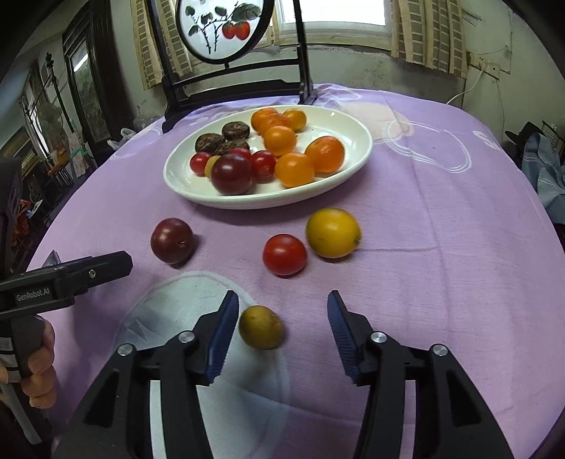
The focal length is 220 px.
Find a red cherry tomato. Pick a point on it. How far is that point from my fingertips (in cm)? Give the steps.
Where the fingertips would meet: pixel (285, 300), depth ≈ 12.9 cm
Red cherry tomato: pixel (285, 255), depth ≈ 14.8 cm
Forward = object depth - fingertip depth = 14.8 - 12.9 = 1.9 cm
Right of the fingertips ≈ 0.0 cm
Down from the fingertips ≈ -2.6 cm
Total distance = sqrt(forward^2 + right^2 + down^2) = sqrt(1.9^2 + 0.0^2 + (-2.6)^2) = 3.2 cm
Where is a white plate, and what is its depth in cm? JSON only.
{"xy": [324, 121], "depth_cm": 29.3}
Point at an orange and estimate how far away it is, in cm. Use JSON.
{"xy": [326, 150], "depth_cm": 19.4}
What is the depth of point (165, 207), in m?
0.231
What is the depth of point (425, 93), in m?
0.676
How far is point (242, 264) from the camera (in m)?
0.171
